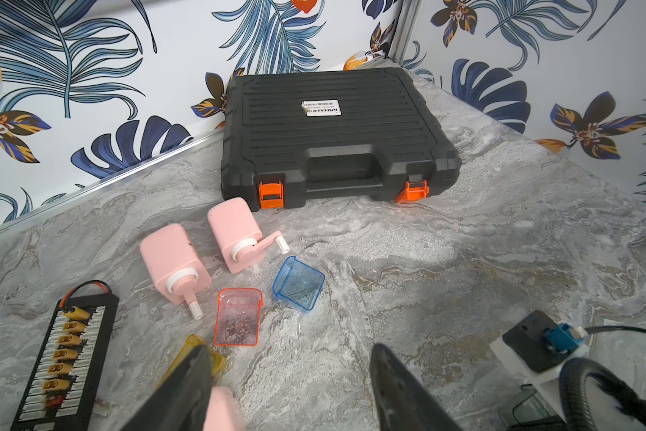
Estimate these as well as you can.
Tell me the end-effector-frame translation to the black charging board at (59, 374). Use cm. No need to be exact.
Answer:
In the gripper's frame, the offset from the fingertips to the black charging board at (59, 374) is 26 cm to the left, 18 cm down and 11 cm forward.
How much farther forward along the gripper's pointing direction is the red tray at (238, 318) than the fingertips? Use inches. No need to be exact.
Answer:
The red tray at (238, 318): 7 in.
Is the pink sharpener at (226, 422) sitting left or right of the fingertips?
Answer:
Hmm, left.
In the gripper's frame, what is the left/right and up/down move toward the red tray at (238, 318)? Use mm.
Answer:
The in-plane displacement from the gripper axis to the red tray at (238, 318) amounts to 69 mm to the left and 173 mm down.
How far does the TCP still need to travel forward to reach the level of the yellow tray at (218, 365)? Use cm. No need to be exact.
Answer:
13 cm more.
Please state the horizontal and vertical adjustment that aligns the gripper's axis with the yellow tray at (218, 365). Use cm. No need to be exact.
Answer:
In the gripper frame, pointing the fingers straight at the yellow tray at (218, 365) calls for a shift of 9 cm to the left and 19 cm down.
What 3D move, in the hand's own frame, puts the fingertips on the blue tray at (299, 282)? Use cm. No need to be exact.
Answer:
The TCP reaches the blue tray at (299, 282) after a tool-frame translation of 1 cm to the right, 15 cm down and 22 cm forward.
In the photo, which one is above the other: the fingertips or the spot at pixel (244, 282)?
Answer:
The spot at pixel (244, 282) appears above the fingertips in the photo.
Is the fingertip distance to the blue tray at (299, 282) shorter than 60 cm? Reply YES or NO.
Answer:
YES.
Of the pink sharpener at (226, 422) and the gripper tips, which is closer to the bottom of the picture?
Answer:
The pink sharpener at (226, 422) is closer to the bottom edge than the gripper tips.
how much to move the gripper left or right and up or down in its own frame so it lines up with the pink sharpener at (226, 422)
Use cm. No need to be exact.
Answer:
To center the pink sharpener at (226, 422) on the tool axis, the gripper moves 5 cm to the left and 15 cm down.
